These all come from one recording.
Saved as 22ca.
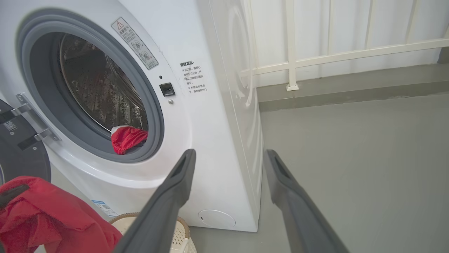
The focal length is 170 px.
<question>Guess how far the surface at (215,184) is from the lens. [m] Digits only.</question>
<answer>0.372</answer>
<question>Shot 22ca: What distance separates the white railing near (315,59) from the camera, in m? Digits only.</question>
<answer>0.928</answer>
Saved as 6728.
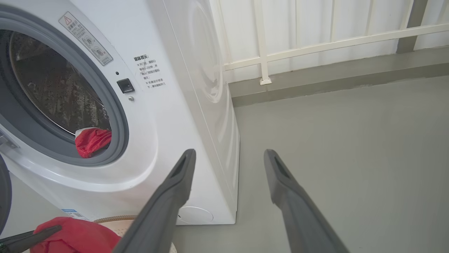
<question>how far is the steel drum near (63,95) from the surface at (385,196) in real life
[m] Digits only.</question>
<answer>1.000</answer>
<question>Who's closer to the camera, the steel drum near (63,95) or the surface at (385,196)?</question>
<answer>surface at (385,196)</answer>
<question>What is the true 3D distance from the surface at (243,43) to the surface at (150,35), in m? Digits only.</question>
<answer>0.858</answer>
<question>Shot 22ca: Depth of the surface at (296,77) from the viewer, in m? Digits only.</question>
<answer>1.103</answer>
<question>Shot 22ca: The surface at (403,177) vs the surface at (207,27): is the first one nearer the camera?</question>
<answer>No.</answer>
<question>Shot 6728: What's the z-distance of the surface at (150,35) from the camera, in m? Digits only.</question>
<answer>0.208</answer>
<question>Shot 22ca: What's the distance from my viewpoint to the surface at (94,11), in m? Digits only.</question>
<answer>0.235</answer>
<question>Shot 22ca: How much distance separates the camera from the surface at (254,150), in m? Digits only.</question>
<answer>0.493</answer>
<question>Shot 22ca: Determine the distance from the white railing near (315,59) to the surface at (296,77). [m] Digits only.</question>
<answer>0.185</answer>
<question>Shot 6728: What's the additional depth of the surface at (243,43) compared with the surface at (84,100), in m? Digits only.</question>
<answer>0.375</answer>
